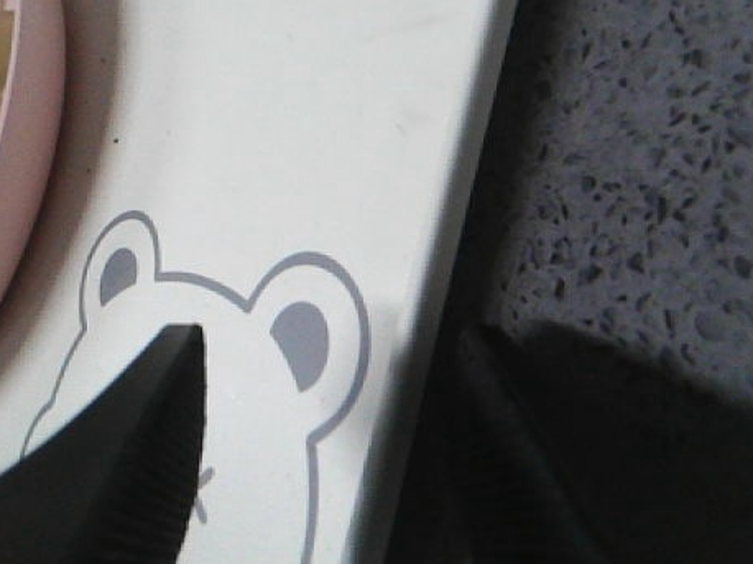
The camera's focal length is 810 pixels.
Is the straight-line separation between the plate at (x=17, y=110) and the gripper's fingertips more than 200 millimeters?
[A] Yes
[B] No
B
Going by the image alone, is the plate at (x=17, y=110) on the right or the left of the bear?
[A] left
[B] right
A
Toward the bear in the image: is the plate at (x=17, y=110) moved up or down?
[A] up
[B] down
B
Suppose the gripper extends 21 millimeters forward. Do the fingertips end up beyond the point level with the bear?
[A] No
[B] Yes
A
